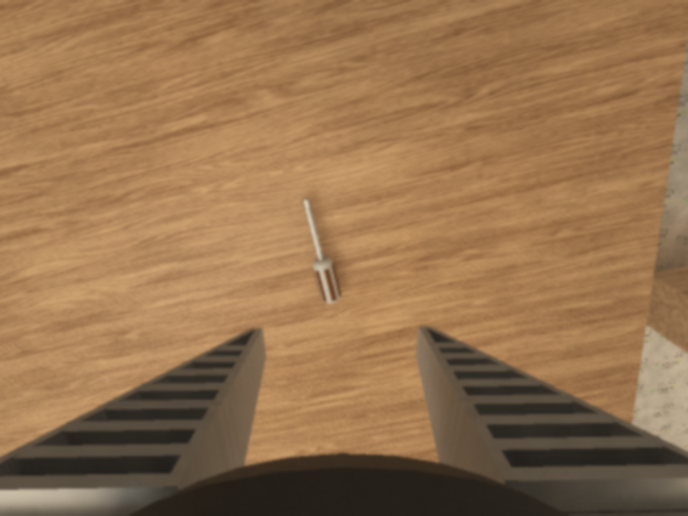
<question>What distance is the spot at (648, 416) from the camera at? [meters] Reply in plain English.</question>
<answer>Close to 1.600 metres.</answer>
<question>What's the camera's distance to the spot at (561, 217)? [meters] Reply in plain English.</question>
<answer>It's about 0.410 metres away.</answer>
<question>For this image, determine the depth of the screwdriver at (321, 263). [meters] Reply in plain English.</question>
<answer>0.405 metres or so.</answer>
<question>Of the spot at (671, 366) and the spot at (486, 314), which one is farther from the camera? Reply in plain English.</question>
<answer>It would be the spot at (671, 366).</answer>
<question>From this vantage point, how far off is the spot at (624, 284)? [meters] Reply in plain English.</question>
<answer>0.448 metres.</answer>
<question>The spot at (284, 220) is how far from the camera? [meters] Reply in plain English.</question>
<answer>0.408 metres from the camera.</answer>
<question>Estimate the camera's range to the spot at (574, 240). [meters] Reply in plain English.</question>
<answer>The depth is 0.422 metres.</answer>
